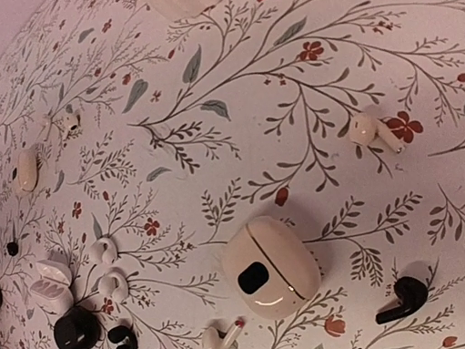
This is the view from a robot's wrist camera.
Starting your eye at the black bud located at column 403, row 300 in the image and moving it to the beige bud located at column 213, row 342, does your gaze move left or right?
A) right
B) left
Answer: B
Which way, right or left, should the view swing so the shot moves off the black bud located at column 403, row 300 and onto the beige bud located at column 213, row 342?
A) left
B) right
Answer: A
